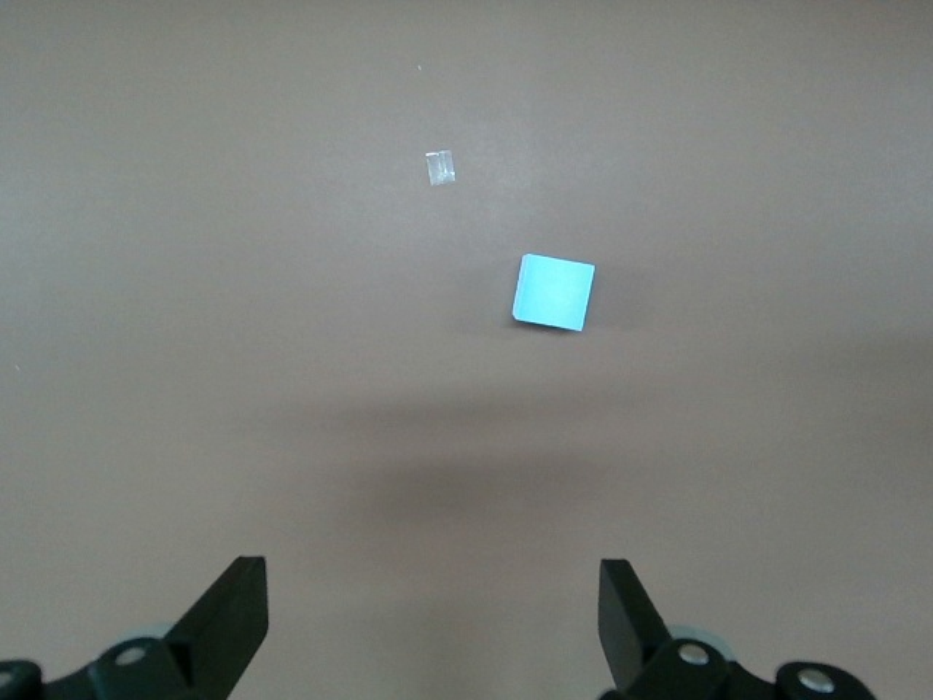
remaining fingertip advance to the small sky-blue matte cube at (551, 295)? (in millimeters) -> 379mm forward.
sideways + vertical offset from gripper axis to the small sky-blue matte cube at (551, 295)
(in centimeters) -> It's 8.6cm right and 8.7cm up in the gripper's frame.
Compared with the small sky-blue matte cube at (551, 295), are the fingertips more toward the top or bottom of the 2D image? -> The fingertips are closer to the bottom edge than the small sky-blue matte cube at (551, 295).
